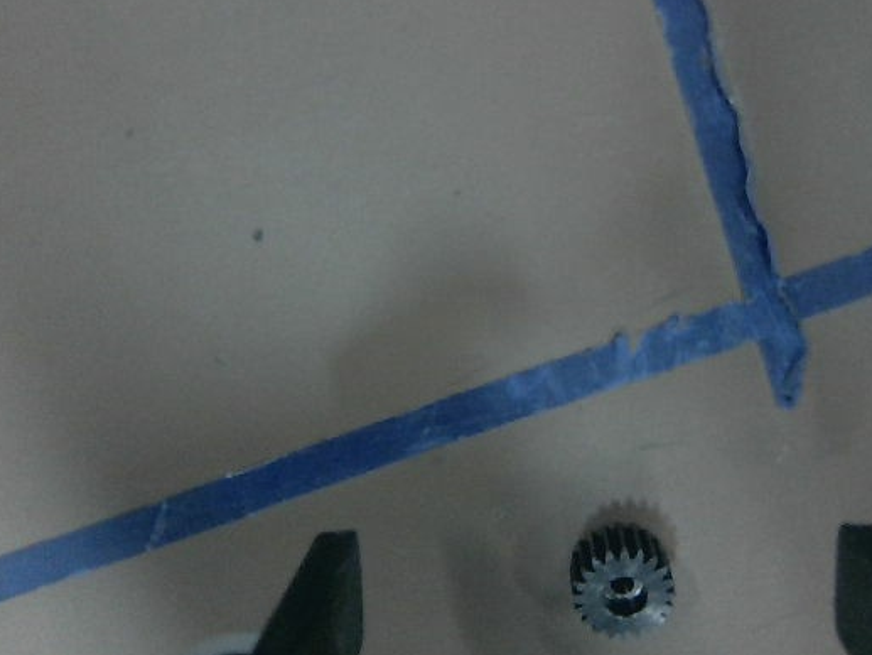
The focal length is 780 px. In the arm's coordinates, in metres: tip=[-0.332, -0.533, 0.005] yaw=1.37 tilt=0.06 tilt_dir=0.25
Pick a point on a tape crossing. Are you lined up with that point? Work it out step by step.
Tape crossing: at (768, 318)
Where the gripper would land: (587, 514)
Error right in the picture ≈ 0.038 m
Error up in the picture ≈ 0.044 m
Picture right, in the arm's axes = (cos(yaw), sin(yaw)) = (cos(1.37), sin(1.37)) = (0.199, 0.980)
Picture up, in the arm's axes = (-sin(yaw), cos(yaw)) = (-0.980, 0.199)
Move = error right × picture right + error up × picture up = 0.038 × (0.199, 0.980) + 0.044 × (-0.980, 0.199) = (-0.036, 0.046) m
Goal = tip + move = (-0.332, -0.533) + (-0.036, 0.046) = (-0.368, -0.487) m
Distance to move = √((-0.036)² + 0.046²) = 0.058 m
Lined up (within 0.02 m)? 0.058 ≥ 0.02, so no
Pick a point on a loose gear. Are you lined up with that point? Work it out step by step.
Loose gear: at (621, 588)
Where the gripper would land: (587, 514)
Error right in the picture ≈ 0.007 m
Error up in the picture ≈ -0.015 m
Picture right, in the arm's axes = (cos(yaw), sin(yaw)) = (cos(1.37), sin(1.37)) = (0.199, 0.980)
Picture up, in the arm's axes = (-sin(yaw), cos(yaw)) = (-0.980, 0.199)
Move = error right × picture right + error up × picture up = 0.007 × (0.199, 0.980) + (-0.015) × (-0.980, 0.199) = (0.016, 0.004) m
Goal = tip + move = (-0.332, -0.533) + (0.016, 0.004) = (-0.316, -0.529) m
Distance to move = √(0.016² + 0.004²) = 0.016 m
Lined up (within 0.02 m)? 0.016 < 0.02, so yes
